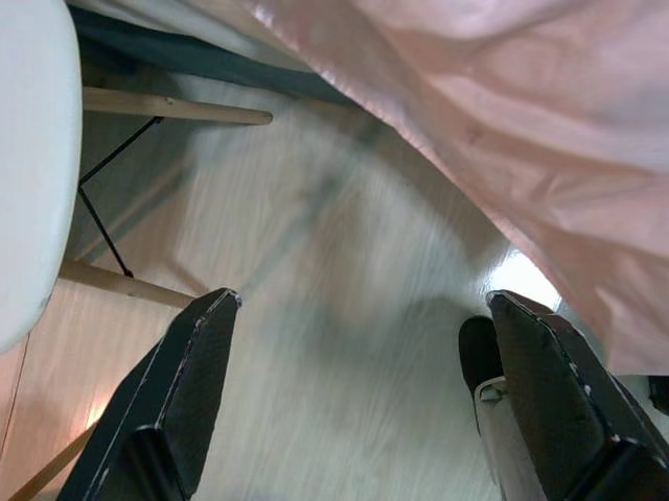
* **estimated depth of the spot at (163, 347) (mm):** 81
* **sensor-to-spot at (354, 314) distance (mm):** 665
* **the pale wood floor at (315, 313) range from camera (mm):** 683
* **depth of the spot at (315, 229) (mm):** 684
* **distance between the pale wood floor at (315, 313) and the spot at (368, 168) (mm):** 245
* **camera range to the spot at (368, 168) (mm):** 662
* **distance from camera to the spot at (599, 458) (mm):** 68
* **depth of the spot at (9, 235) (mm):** 381
